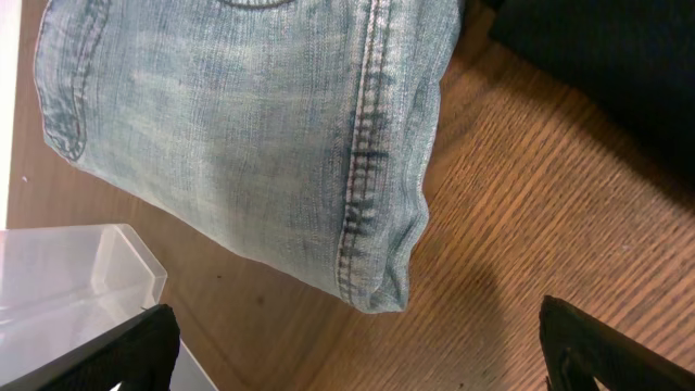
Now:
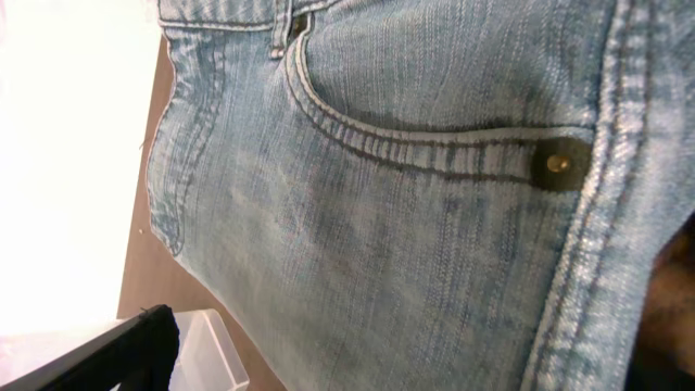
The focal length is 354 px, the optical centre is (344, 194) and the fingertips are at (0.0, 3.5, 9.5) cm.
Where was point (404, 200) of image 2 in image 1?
[281, 29]
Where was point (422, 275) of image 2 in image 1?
[298, 76]
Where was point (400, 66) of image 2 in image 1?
out of view
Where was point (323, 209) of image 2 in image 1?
[219, 59]
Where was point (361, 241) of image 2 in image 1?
[252, 74]
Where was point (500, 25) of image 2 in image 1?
out of view
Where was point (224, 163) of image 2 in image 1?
[122, 51]
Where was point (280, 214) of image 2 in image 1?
[184, 74]
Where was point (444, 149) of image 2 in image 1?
out of view
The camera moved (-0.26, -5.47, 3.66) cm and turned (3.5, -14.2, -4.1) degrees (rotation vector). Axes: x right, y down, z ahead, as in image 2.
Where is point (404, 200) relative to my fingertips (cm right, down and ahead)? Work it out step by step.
Match in image 1: (281, 29)
Lens distortion: small
With the camera's turn undone = (281, 29) rotated by (-3.5, 14.2, 4.1) degrees = (381, 55)
Shift in y = 55 − 200 = -145 px
Pixels from centre = 55 − 194 = -139 px
Depth = (focal length × move down − pixels from centre × move ahead) ÷ shift = (354 × (-5.47) − (-139) × 3.66) ÷ (-145) = (-1936.38 − (-508.74)) ÷ (-145) = -1427.64 ÷ (-145) = 9.8 cm
Right of the camera = (x − centre x) × depth ÷ focal length = (404 − 344) × 9.8 ÷ 354 = 1.7 cm
Down from the camera = (y − centre y) × depth ÷ focal length = (200 − 194) × 9.8 ÷ 354 = 0.2 cm
Offset = (right, down, depth) − fingertips = (1.7, 0.2, 9.8) − (0.0, 3.5, 9.5) = (1.7, -3.3, 0.3) cm
Between the fingers? no
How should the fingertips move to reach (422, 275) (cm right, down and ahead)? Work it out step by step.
Match in image 1: (298, 76)
Lens distortion: small
With the camera's turn undone = (298, 76) rotated by (-3.5, 14.2, 4.1) degrees = (394, 100)
Shift in y = 100 − 275 = -175 px
Pixels from centre = 100 − 194 = -94 px
Depth = (focal length × move down − pixels from centre × move ahead) ÷ shift = (354 × (-5.47) − (-94) × 3.66) ÷ (-175) = (-1936.38 − (-344.04)) ÷ (-175) = -1592.34 ÷ (-175) = 9.1 cm
Right of the camera = (x − centre x) × depth ÷ focal length = (422 − 344) × 9.1 ÷ 354 = 2.0 cm
Down from the camera = (y − centre y) × depth ÷ focal length = (275 − 194) × 9.1 ÷ 354 = 2.1 cm
Offset = (right, down, depth) − fingertips = (2.0, 2.1, 9.1) − (0.0, 3.5, 9.5) = (2.0, -1.4, -0.4) cm
Between the fingers? maybe
